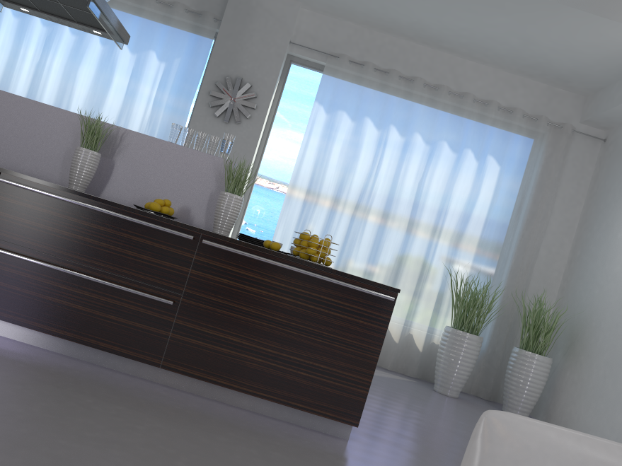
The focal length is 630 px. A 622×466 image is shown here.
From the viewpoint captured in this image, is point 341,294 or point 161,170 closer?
point 341,294

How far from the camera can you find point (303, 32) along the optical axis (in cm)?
690

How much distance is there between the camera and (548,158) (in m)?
6.91

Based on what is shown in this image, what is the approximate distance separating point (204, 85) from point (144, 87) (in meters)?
0.67

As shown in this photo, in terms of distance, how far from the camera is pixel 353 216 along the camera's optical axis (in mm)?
6740

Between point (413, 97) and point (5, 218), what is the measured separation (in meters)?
4.68

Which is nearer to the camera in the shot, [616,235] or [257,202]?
[616,235]

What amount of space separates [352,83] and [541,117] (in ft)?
6.84

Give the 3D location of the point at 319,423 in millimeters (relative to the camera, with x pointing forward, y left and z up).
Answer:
(3342, -45, -1018)

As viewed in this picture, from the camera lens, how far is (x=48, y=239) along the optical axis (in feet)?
10.7

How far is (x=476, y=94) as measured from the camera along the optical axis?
6.96 m

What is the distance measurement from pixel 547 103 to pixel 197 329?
5.27m

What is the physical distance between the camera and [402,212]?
22.3ft

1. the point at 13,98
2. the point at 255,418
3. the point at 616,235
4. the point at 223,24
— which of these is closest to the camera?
the point at 255,418

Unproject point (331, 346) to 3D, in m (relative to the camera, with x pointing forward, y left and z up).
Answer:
(3.30, -0.11, -0.60)

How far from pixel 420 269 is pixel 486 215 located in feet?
3.04

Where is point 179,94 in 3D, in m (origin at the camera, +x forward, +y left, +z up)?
(6.71, 1.41, 1.48)

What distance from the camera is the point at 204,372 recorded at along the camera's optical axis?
3268 mm

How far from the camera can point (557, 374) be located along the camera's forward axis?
6.36 meters

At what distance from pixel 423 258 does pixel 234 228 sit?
2.08 meters

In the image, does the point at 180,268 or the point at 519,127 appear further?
the point at 519,127

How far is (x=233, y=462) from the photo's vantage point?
8.12 feet

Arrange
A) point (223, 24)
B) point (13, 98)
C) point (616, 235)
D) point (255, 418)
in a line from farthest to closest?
point (223, 24) → point (616, 235) → point (13, 98) → point (255, 418)
